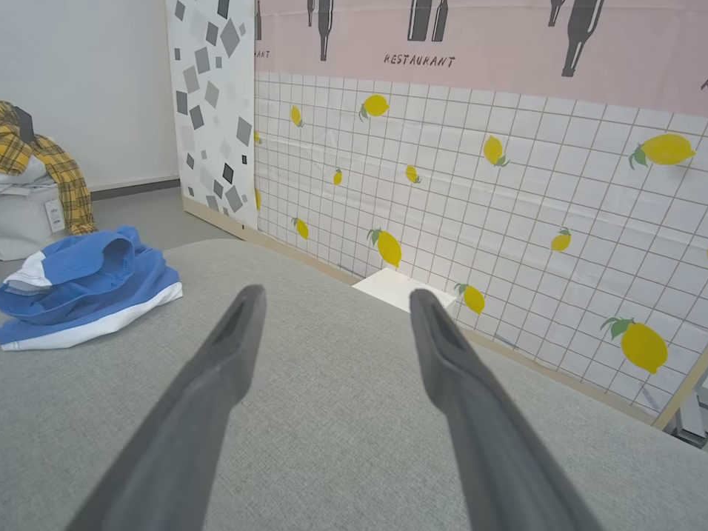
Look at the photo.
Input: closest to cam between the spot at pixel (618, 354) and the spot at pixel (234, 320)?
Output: spot at pixel (234, 320)
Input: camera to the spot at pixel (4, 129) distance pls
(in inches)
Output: 39.7
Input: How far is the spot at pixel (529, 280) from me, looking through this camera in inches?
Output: 32.4
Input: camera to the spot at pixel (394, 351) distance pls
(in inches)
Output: 14.9
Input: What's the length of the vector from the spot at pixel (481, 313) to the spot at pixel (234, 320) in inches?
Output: 35.3
